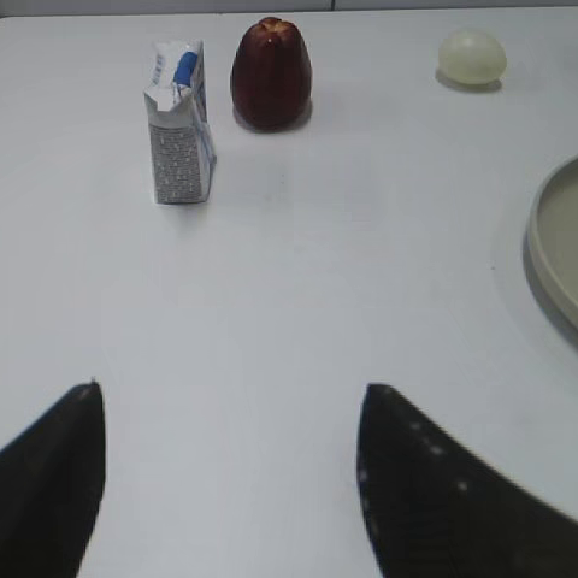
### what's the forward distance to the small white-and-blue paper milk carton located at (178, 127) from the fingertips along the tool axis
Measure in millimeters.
around 304 millimeters

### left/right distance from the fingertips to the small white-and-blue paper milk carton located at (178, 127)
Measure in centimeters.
3.2 centimeters left

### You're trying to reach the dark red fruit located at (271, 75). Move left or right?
right

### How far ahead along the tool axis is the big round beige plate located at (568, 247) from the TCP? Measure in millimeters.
around 285 millimeters

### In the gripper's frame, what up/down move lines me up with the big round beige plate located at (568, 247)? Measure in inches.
2.1 inches down

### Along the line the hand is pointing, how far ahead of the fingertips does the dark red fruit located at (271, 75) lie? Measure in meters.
around 0.396 meters

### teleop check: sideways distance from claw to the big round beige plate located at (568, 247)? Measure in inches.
9.1 inches right

